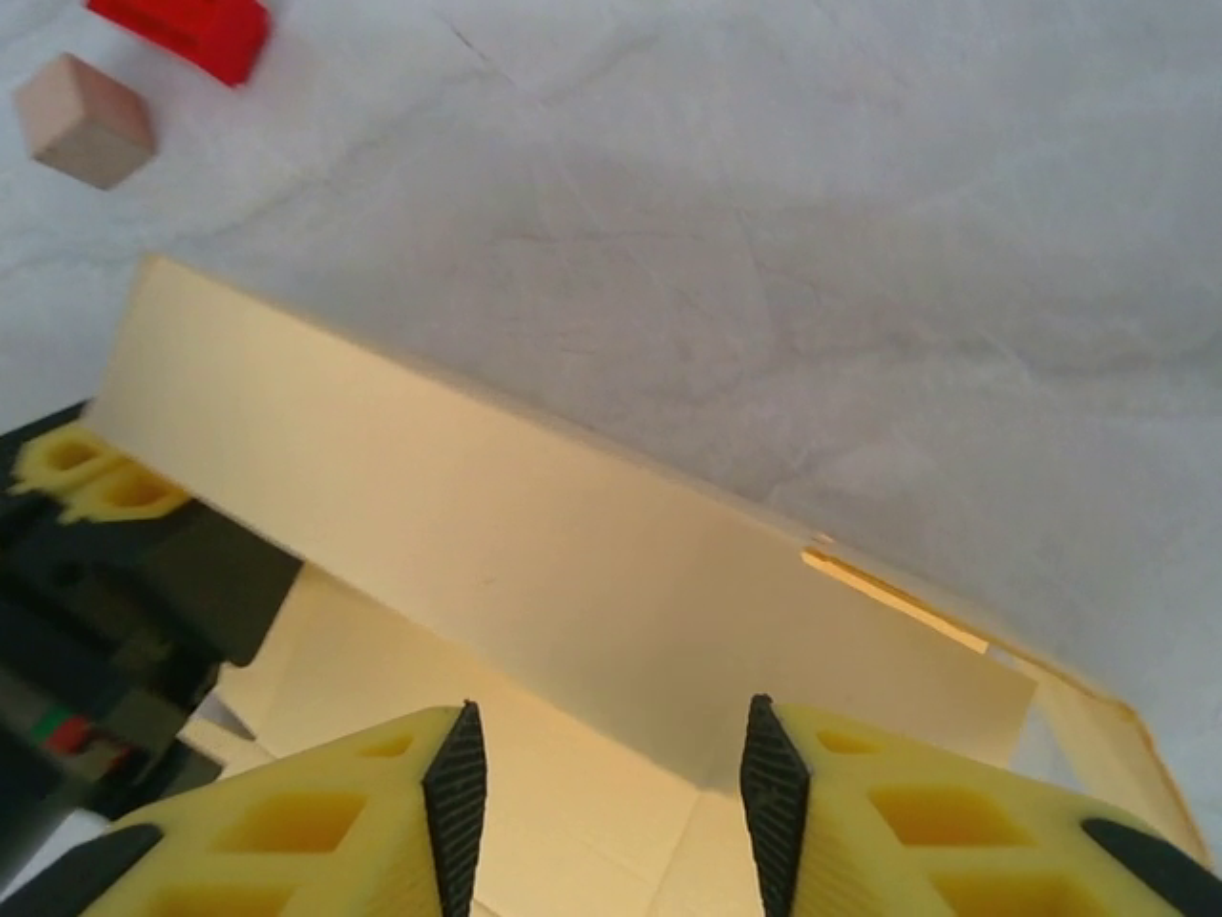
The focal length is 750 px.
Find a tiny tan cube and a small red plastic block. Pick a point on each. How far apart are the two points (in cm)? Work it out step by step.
Tiny tan cube: at (86, 125), depth ≈ 27.0 cm
Small red plastic block: at (218, 37), depth ≈ 26.3 cm
Offset across the image ≈ 5.9 cm
Depth offset = 27.0 - 26.3 = 0.7 cm
Straight-line distance = √(offset across the image² + depth offset²) = √(5.9² + 0.7²) = 5.9 cm
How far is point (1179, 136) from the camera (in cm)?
18.7
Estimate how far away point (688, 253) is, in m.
0.224
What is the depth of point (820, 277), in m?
0.212
